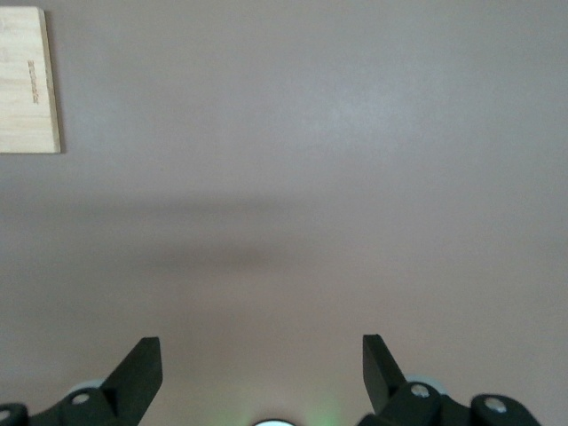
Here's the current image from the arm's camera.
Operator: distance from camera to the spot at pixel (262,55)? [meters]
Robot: 0.584 m.
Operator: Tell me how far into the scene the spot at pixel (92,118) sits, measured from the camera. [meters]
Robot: Around 0.612 m.
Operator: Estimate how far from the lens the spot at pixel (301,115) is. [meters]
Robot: The spot at pixel (301,115) sits about 0.599 m away.
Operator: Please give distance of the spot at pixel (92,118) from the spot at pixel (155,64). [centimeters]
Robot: Looks like 15.1 cm.
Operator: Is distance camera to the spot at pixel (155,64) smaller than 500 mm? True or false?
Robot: False
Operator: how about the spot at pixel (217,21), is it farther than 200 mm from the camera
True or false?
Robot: True
